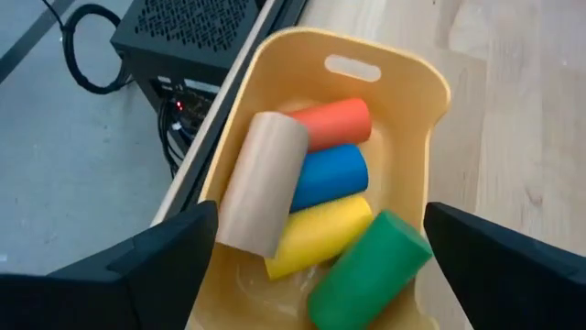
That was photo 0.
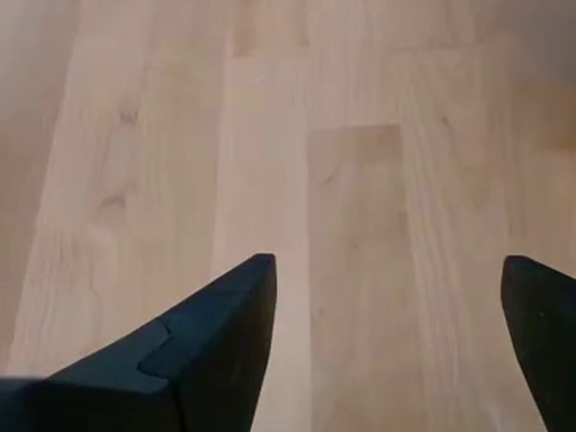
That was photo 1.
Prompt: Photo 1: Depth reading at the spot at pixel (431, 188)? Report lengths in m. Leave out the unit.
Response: 0.238

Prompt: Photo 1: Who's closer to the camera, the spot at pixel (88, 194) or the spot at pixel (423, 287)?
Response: spot at pixel (423, 287)

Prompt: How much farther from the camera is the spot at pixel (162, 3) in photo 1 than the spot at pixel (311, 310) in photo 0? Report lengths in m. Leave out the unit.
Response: 0.172

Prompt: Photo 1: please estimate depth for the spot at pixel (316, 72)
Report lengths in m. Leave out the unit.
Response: 0.273

